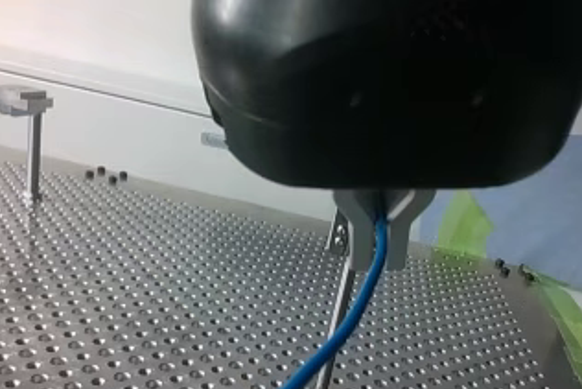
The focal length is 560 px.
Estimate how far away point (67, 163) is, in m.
0.732
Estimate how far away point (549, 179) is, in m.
1.041
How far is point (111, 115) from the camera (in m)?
1.184
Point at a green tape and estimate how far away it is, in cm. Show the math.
Position in the image: (466, 225)
Edge pixels: (459, 251), (473, 199)
Apparent span = sqrt((473 - 459)^2 + (251 - 199)^2) = 54 px
True span ≈ 7.1 cm
Distance from the camera = focal length * true span / apparent span = 560 * 7.1 / 54 = 73.6 cm
